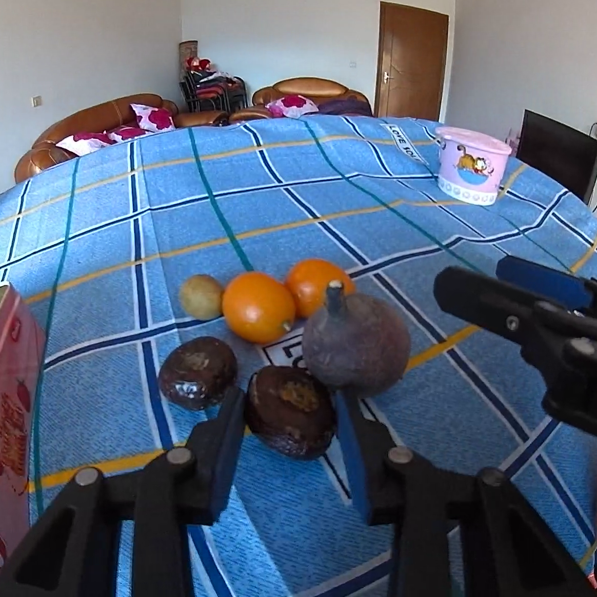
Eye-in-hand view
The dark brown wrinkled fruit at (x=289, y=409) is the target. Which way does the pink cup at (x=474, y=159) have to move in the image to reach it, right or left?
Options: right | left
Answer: left
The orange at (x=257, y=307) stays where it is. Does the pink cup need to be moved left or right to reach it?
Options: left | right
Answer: left
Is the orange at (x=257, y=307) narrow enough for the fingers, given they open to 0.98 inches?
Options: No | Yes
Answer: No
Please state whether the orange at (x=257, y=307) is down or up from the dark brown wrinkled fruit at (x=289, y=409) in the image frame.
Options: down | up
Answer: up
